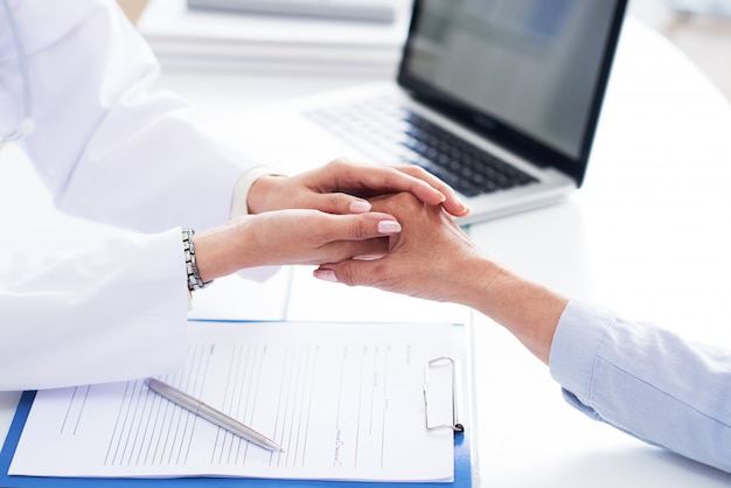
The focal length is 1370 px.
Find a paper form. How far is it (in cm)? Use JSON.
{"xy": [272, 396], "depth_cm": 93.0}
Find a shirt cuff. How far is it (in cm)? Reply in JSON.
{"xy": [578, 346], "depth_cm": 91.7}
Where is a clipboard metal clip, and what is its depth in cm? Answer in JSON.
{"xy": [454, 394], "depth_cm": 92.8}
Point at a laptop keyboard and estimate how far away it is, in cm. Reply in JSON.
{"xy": [419, 146], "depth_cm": 123.6}
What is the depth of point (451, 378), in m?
0.945
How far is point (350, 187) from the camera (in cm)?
106.8
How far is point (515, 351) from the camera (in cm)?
98.4
